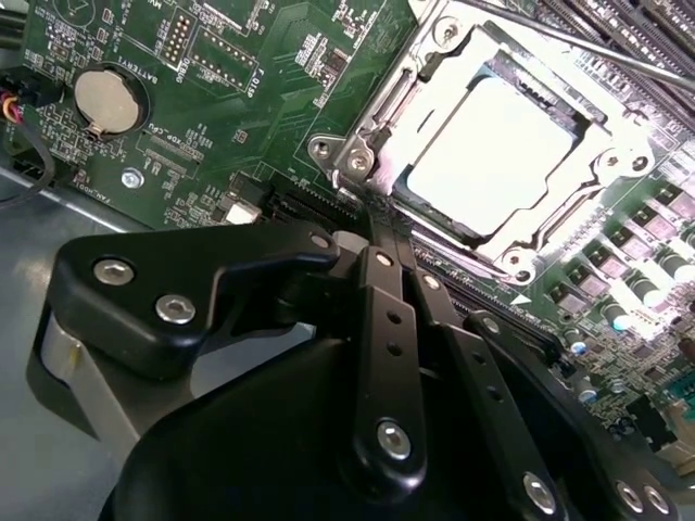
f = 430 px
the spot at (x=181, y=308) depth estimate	0.072m
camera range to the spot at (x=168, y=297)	0.073m
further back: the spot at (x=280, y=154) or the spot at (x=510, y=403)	The spot at (x=280, y=154)
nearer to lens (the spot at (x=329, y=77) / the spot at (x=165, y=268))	The spot at (x=165, y=268)
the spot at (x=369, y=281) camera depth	0.103m
